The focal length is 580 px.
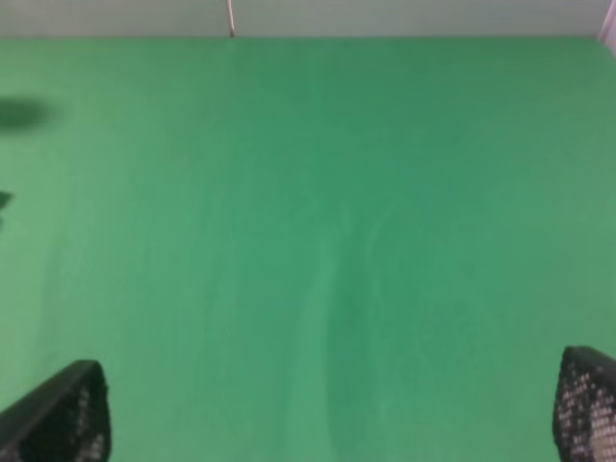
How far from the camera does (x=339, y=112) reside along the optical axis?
1.867 feet

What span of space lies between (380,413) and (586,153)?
1.073 ft

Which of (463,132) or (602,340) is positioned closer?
(602,340)

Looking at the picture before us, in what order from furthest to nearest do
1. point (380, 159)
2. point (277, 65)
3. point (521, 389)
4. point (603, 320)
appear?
point (277, 65) → point (380, 159) → point (603, 320) → point (521, 389)

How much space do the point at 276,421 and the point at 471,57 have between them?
0.458 m

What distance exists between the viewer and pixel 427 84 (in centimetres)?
60.2

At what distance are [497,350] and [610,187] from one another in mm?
209

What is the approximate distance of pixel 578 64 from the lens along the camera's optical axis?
0.629m

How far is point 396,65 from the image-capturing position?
2.047 ft

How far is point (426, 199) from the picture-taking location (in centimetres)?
49.1

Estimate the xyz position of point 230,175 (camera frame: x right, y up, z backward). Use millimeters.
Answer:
(-66, 51, -506)

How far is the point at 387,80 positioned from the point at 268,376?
0.357m

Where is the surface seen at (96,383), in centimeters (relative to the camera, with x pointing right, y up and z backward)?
(-3.5, -2.5, -9.9)

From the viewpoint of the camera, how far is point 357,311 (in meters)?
0.414

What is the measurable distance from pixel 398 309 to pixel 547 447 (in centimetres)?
12.5

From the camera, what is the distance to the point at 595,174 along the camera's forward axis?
1.692 feet

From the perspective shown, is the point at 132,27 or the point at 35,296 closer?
the point at 35,296

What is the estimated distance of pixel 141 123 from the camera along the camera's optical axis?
550mm

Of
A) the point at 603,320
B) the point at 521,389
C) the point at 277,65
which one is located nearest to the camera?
the point at 521,389

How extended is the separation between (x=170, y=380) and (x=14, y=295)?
0.136 meters

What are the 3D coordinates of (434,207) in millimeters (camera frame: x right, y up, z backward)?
(107, 23, -485)

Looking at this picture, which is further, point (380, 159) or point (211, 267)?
point (380, 159)

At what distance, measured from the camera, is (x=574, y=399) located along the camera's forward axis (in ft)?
0.334
